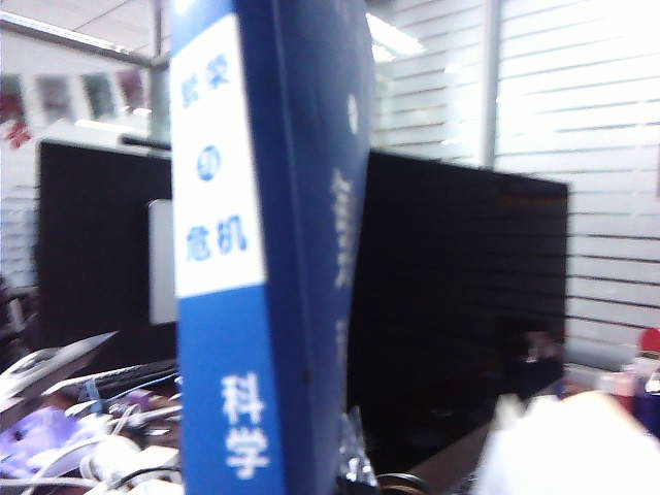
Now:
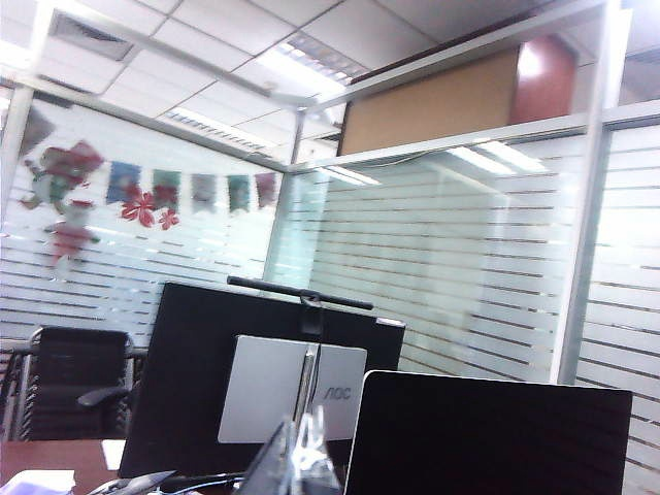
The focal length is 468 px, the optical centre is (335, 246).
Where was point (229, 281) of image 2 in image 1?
[121, 139]
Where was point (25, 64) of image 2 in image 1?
out of view
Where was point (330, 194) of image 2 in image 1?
hidden
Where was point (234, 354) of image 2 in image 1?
[149, 227]
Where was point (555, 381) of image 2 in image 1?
hidden
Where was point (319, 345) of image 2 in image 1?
hidden
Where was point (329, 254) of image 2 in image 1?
hidden
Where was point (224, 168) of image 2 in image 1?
[76, 66]
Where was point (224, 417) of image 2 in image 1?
[152, 295]
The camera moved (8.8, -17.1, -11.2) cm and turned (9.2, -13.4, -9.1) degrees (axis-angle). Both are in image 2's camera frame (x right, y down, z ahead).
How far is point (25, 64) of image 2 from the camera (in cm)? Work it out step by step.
In image 1: out of view, so can't triangulate
Estimated depth ≈ 228.9 cm
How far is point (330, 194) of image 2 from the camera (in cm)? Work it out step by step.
In image 1: hidden, so can't triangulate
Estimated depth ≈ 256.7 cm
